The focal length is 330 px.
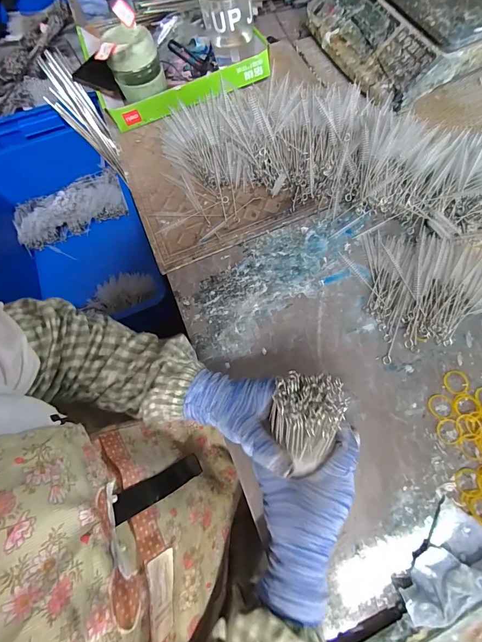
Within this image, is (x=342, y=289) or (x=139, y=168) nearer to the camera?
(x=342, y=289)

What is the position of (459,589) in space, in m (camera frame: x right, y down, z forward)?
(0.215, 0.260, 0.340)

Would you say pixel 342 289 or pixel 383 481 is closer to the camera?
pixel 383 481

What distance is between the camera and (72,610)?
226 mm

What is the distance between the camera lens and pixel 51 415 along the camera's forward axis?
0.30m

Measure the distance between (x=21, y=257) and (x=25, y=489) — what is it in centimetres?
109.3

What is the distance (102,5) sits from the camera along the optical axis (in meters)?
0.71

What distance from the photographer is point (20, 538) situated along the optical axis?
22.6cm

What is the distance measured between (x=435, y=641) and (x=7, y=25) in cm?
178.7

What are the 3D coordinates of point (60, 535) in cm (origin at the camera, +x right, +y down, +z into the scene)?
(-11.9, 14.0, 24.3)

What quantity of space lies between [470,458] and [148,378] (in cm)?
38.1

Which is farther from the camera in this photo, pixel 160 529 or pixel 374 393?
pixel 374 393

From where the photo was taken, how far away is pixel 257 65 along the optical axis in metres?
0.55

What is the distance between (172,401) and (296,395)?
14.7 cm

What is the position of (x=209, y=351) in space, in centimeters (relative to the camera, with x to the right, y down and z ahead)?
(-4.1, 3.8, 46.2)

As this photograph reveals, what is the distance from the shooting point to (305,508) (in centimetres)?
32.2

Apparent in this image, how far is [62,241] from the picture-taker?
113.7cm

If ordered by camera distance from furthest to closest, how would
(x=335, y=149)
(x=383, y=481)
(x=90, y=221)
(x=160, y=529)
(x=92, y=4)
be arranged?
(x=90, y=221) → (x=92, y=4) → (x=335, y=149) → (x=383, y=481) → (x=160, y=529)

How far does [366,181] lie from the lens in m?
0.46

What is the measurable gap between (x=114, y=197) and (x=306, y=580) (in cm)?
110.1

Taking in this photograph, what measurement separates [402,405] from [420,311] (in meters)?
0.12

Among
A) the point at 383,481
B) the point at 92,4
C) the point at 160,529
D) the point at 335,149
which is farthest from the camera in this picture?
the point at 92,4

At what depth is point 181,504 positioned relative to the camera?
384 mm
